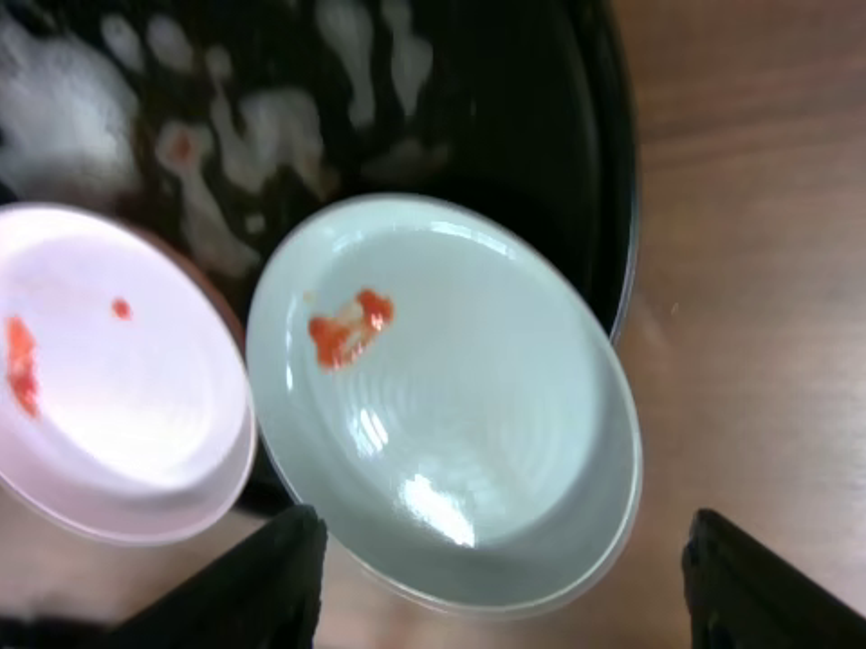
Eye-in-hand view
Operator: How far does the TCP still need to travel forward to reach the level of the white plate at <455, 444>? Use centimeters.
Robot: 15.4 cm along the approach axis.
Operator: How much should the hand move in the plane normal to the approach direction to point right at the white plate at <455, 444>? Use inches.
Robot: It's 0.9 in to the left and 3.7 in down in the gripper's frame.
